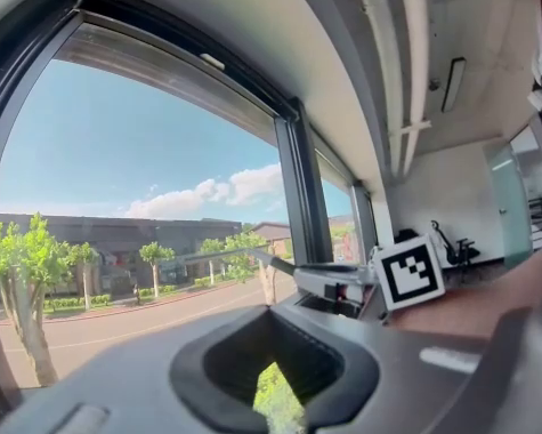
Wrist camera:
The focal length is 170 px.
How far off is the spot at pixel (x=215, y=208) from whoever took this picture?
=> 462 millimeters.
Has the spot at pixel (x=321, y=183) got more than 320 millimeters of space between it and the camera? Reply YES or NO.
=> YES.
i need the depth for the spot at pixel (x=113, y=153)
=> 274 millimeters.
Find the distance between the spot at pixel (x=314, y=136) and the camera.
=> 993 millimeters.
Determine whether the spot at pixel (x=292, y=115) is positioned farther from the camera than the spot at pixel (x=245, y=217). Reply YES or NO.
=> YES.
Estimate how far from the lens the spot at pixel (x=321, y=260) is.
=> 599 millimeters.
